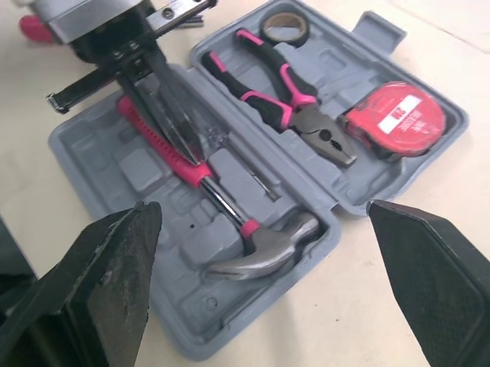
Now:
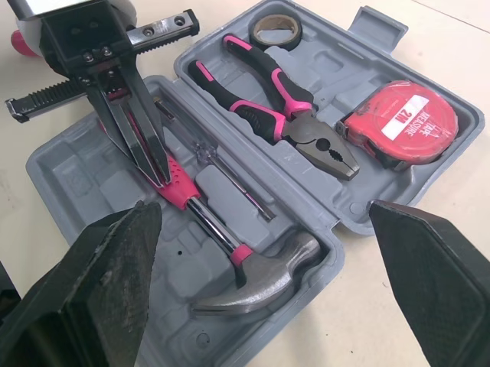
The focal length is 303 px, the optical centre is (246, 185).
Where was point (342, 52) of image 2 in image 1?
[345, 52]
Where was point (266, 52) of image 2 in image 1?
[275, 48]
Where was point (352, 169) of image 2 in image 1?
[350, 158]
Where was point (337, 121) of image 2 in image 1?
[338, 115]
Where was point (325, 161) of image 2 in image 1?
[327, 150]
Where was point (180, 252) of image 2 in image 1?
[192, 226]
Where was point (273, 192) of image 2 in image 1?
[280, 175]
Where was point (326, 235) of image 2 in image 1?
[325, 214]
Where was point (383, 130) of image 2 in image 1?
[379, 125]
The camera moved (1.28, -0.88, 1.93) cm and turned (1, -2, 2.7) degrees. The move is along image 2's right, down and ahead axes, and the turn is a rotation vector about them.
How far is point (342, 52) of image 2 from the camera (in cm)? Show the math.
In image 1: (345, 52)
Lens distortion: small
With the camera's turn undone = (345, 52) rotated by (-1, 2, -2.7) degrees = (350, 52)
Disparity in x = 350 − 342 = 8 px, too small to triangulate
Estimated depth ≈ 23.3 cm
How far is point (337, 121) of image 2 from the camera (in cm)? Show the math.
In image 1: (338, 115)
Lens distortion: small
With the camera's turn undone = (338, 115) rotated by (-1, 2, -2.7) degrees = (346, 115)
Disparity in x = 346 − 337 = 9 px, too small to triangulate
Estimated depth ≈ 20.4 cm
